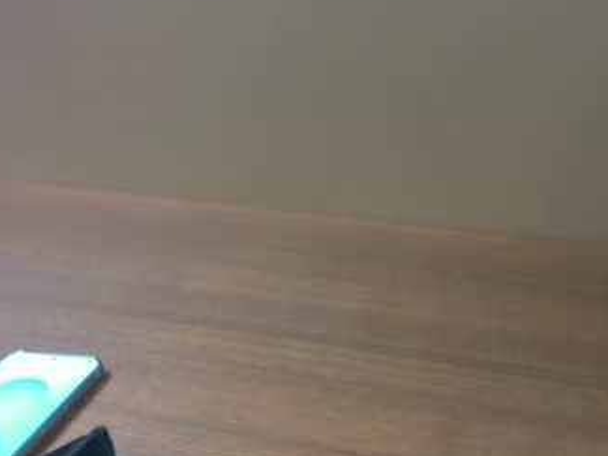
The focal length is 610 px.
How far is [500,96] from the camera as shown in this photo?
55.8cm

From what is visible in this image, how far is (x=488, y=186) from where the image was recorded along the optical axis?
597mm

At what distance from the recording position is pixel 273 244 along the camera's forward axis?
605 millimetres

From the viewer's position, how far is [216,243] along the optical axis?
614 millimetres

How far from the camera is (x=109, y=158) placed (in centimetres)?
73.7

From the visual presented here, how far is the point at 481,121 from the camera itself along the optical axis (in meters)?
0.574

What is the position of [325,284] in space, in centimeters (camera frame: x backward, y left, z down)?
(-53.0, -2.1, 4.9)

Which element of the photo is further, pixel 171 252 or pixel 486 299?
pixel 171 252

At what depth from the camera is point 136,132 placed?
2.333 feet

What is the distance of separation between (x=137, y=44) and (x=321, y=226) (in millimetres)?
264

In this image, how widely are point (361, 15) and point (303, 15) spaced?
5.7 cm

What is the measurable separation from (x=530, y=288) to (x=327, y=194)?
247mm

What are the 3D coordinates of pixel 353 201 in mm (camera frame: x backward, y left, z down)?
(-655, -55, -28)

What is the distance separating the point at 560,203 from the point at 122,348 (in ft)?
1.364

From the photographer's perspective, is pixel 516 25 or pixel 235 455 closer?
pixel 235 455

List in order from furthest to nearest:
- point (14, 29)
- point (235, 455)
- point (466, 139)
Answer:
point (14, 29) > point (466, 139) > point (235, 455)

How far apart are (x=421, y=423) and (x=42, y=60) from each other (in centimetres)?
57.6

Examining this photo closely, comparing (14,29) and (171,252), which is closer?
(171,252)

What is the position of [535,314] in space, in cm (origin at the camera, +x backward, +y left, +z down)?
(-46.8, -18.8, 7.0)

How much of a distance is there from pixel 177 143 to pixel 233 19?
15.3 centimetres

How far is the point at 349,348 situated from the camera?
1.451 ft

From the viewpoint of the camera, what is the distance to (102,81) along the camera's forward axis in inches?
27.50

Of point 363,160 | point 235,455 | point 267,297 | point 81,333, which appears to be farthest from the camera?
point 363,160
